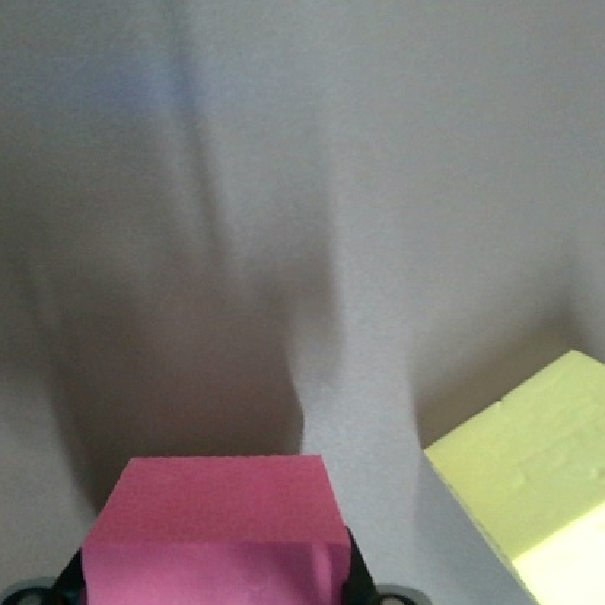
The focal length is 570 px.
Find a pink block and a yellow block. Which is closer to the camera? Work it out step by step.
Pink block: pixel (217, 557), depth ≈ 12.5 cm
Yellow block: pixel (586, 477), depth ≈ 15.0 cm
Comparison: 12.5 < 15.0
Answer: pink block
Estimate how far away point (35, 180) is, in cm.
15.3
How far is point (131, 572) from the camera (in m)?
0.124
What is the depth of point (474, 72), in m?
0.157
